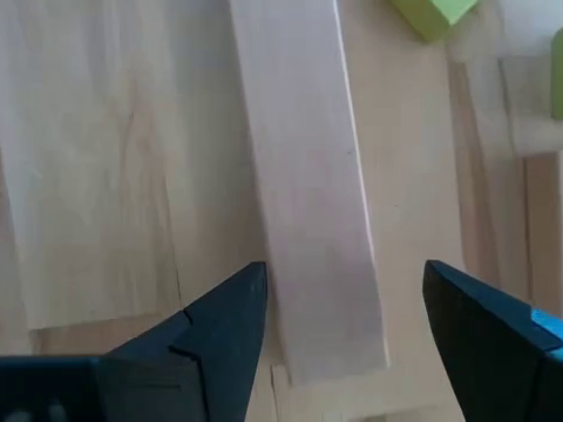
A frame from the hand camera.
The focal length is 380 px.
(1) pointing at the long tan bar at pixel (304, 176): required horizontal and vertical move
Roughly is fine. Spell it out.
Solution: Left: one centimetre / up: three centimetres
